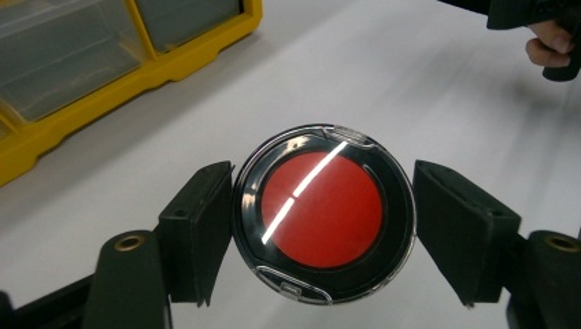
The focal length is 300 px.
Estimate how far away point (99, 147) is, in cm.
24.9
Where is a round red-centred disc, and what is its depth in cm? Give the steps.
Location: (321, 199)
Edges: (262, 210), (381, 210)
Apparent size = 381 - 262 = 119 px
True size: about 3.4 cm
Depth = focal length * true size / apparent size = 300 * 3.4 / 119 = 8.6 cm
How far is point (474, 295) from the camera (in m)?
0.069
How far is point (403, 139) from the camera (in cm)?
26.2
